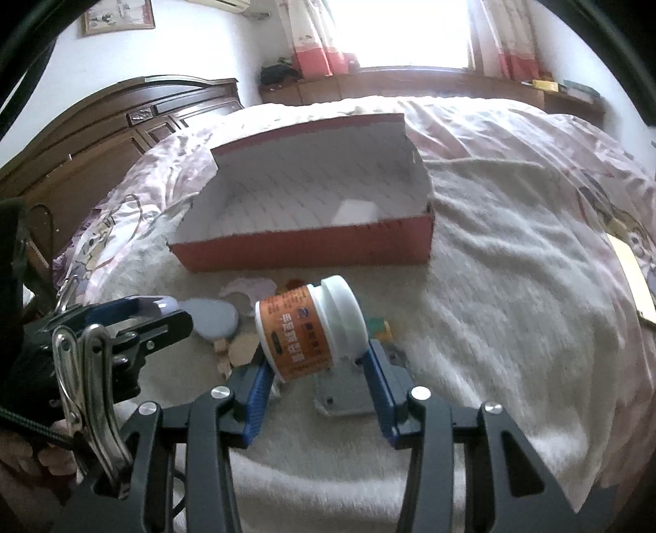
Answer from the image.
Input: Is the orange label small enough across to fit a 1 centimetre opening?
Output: No.
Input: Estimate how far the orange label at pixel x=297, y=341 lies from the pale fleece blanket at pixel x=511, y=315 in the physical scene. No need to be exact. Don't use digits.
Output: Seventeen centimetres.
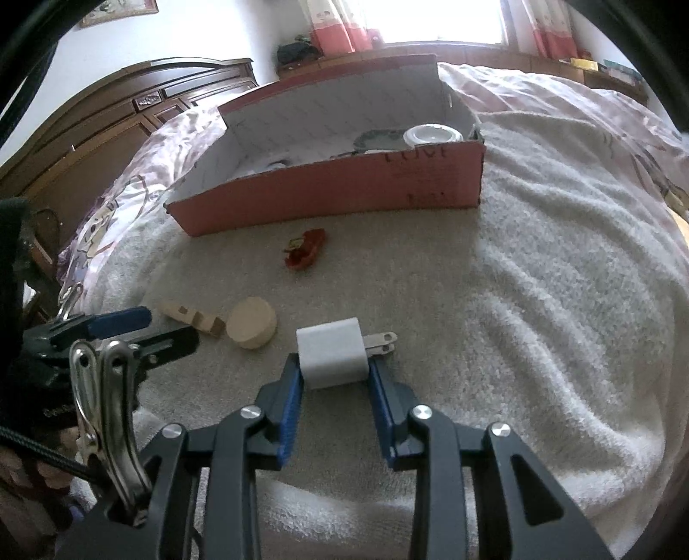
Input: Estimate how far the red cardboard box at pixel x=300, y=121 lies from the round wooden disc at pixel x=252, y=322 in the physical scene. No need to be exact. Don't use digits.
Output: Twenty-six centimetres.
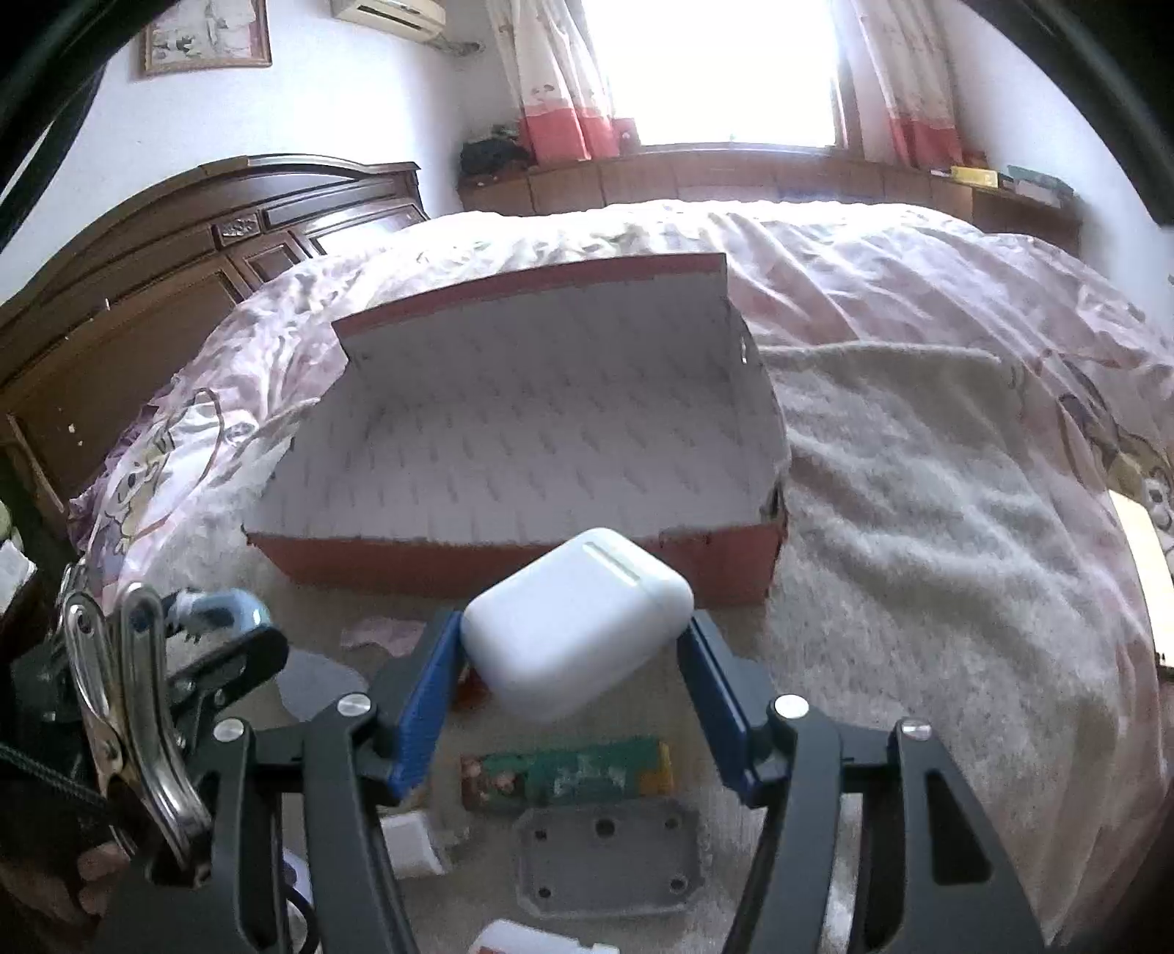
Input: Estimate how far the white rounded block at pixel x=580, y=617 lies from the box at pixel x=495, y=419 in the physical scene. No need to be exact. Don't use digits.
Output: Twenty-two centimetres.
